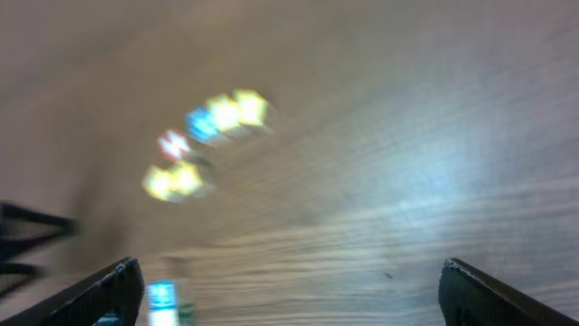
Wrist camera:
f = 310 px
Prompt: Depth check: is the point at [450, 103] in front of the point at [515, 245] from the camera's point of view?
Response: nope

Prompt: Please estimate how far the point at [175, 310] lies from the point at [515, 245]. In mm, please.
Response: 343 mm

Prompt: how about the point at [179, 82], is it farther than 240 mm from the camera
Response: yep

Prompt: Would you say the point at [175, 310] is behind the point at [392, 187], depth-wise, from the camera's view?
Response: yep

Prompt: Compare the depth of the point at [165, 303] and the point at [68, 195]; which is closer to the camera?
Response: the point at [165, 303]

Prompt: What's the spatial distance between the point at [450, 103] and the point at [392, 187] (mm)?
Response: 90 mm

